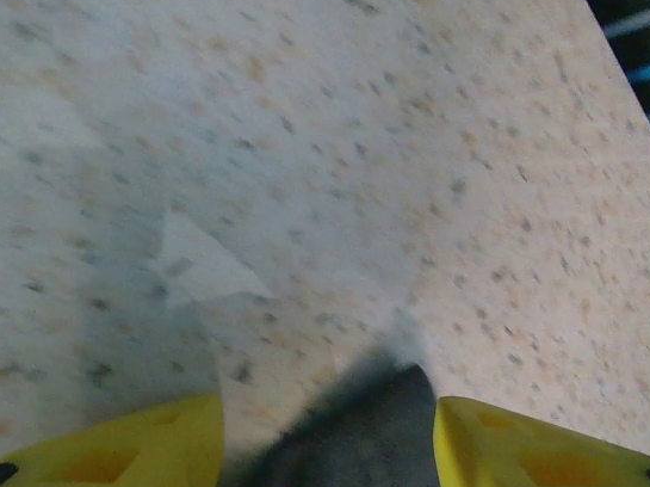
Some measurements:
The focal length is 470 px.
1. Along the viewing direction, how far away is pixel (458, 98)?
Roughly 5in.
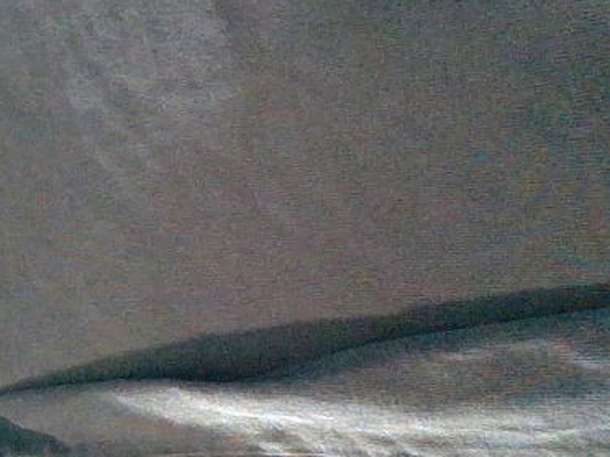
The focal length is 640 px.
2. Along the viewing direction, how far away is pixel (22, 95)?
Roughly 9in.
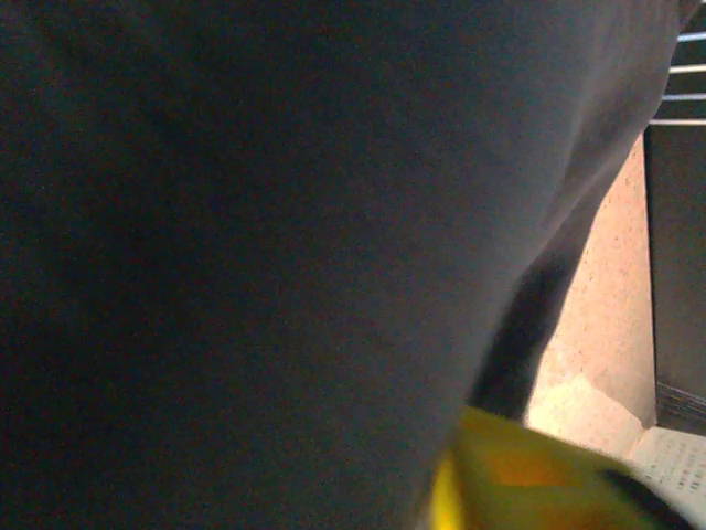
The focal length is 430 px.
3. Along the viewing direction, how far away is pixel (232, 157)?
Roughly 3in.
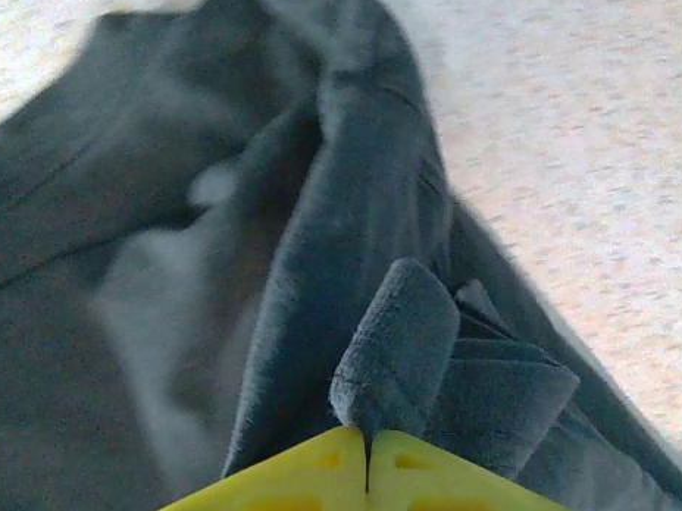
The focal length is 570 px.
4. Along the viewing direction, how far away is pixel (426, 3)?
Roughly 10in.
